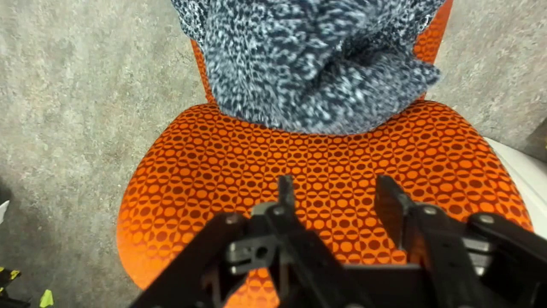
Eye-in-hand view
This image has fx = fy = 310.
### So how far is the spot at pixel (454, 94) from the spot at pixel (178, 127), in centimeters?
103.1 centimeters

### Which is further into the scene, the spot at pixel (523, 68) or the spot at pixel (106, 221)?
the spot at pixel (106, 221)

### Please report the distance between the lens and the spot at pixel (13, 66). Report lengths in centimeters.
132.0 centimeters

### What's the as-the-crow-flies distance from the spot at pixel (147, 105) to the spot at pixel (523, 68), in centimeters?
139.6 centimeters

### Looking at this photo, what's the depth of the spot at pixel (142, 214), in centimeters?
37.8 centimeters

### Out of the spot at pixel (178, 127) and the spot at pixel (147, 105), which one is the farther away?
the spot at pixel (147, 105)

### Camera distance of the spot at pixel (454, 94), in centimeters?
112.4 centimeters

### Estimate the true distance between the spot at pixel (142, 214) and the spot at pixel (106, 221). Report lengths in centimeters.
153.9 centimeters

